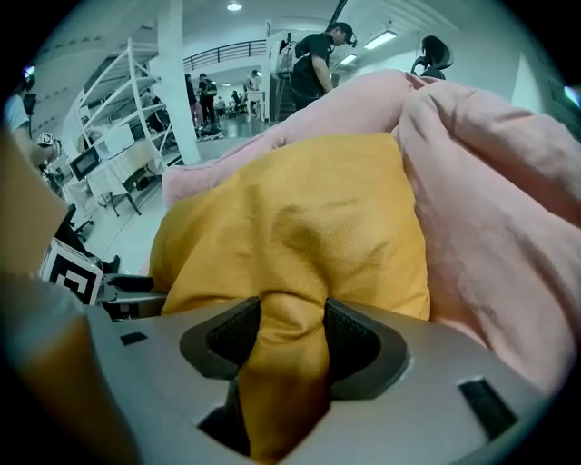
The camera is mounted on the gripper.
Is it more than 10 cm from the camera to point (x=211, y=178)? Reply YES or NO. YES.
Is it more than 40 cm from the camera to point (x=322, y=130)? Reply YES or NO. NO.
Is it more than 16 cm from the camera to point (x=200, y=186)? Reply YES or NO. YES.
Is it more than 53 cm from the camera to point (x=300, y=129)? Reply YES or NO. NO.
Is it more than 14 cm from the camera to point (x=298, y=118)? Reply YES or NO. YES.
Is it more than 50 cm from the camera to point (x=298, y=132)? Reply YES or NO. NO.
